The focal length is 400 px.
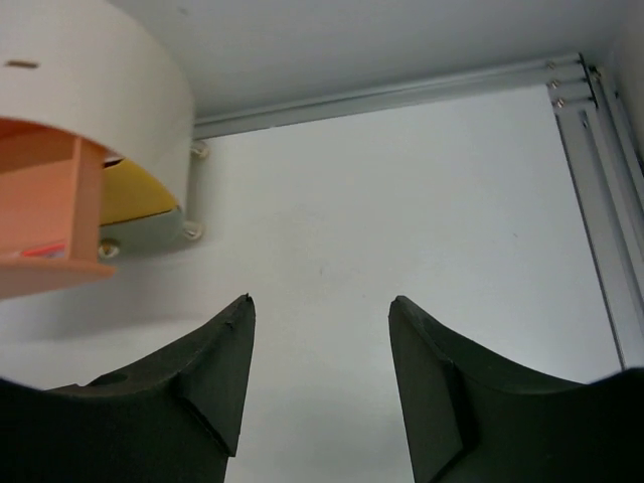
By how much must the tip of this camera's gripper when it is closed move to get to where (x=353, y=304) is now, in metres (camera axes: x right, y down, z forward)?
(0.029, 0.040, 0.271)

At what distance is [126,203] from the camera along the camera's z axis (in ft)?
1.284

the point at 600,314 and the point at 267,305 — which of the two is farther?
the point at 267,305

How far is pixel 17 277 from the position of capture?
28.2 cm

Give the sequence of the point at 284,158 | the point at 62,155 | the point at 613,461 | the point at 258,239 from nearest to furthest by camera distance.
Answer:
the point at 613,461
the point at 62,155
the point at 258,239
the point at 284,158

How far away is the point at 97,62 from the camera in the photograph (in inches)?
13.66

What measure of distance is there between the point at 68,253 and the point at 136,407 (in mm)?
280

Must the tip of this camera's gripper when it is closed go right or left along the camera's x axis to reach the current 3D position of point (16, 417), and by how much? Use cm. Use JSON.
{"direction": "left", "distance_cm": 2.8}

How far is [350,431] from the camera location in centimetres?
37.2

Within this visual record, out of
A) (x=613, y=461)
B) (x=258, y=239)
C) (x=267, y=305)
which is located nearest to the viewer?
(x=613, y=461)

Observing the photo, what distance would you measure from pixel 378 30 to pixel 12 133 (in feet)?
1.342

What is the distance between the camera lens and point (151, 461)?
62mm

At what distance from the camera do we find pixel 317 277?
0.442 m

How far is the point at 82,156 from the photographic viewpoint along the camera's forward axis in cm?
31.3

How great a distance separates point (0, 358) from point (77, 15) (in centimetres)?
43.5

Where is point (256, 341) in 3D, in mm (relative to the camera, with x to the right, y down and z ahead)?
(-80, 103, 430)

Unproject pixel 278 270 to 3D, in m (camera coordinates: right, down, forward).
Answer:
(-0.059, 0.027, 0.458)

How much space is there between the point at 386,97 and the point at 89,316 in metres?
0.482

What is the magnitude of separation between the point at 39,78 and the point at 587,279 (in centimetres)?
50.8

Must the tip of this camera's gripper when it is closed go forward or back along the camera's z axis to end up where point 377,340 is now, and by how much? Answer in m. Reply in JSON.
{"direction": "forward", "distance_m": 0.250}

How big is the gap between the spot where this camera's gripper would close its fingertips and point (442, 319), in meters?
0.272

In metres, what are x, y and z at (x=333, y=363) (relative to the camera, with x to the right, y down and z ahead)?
(0.004, 0.119, 0.401)

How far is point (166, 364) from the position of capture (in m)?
0.082

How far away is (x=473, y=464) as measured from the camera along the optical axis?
0.068 metres

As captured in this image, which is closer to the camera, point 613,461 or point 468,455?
point 613,461

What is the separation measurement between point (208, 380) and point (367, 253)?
0.358 m

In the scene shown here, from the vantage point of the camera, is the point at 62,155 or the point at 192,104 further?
the point at 192,104
